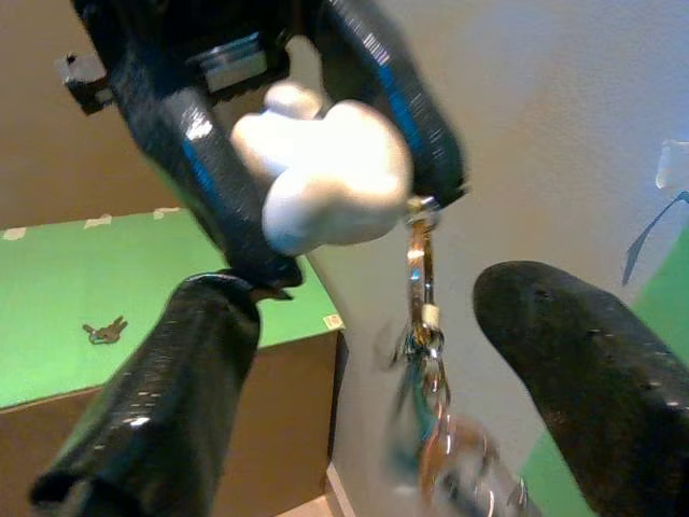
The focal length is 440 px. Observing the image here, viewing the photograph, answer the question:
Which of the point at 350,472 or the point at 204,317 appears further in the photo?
the point at 350,472

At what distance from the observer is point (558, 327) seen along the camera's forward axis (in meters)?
0.076

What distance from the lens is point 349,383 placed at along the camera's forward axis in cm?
80.6

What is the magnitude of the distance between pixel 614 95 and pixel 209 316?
28.6 centimetres

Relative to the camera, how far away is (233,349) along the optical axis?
8.1 cm

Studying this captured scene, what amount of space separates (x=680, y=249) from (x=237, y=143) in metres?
0.247

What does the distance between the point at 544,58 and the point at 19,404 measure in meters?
0.667

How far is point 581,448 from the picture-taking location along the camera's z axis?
2.80 inches

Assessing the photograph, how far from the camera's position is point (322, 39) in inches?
4.44

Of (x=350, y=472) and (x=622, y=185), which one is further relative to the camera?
(x=350, y=472)

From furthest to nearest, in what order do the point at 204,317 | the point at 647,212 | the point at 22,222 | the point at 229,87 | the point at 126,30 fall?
the point at 22,222 > the point at 647,212 > the point at 229,87 > the point at 126,30 > the point at 204,317

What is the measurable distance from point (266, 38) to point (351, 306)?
2.088 feet

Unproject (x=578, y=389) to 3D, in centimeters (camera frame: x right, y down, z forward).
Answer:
(3.8, 2.2, 7.1)

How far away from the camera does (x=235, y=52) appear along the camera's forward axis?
0.120 meters

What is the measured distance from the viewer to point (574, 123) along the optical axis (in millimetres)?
293

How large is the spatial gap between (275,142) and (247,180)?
13 millimetres

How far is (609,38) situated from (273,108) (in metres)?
0.253

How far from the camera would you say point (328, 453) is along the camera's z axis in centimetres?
85.4

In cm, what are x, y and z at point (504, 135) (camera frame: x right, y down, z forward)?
(13.0, -9.6, 35.4)

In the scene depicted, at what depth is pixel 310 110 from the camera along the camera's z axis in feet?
0.355

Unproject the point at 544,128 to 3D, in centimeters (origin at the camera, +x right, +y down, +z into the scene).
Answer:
(14.5, -9.0, 31.6)

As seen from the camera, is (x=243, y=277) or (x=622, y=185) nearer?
(x=243, y=277)

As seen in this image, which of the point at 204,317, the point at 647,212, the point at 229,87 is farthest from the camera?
the point at 647,212
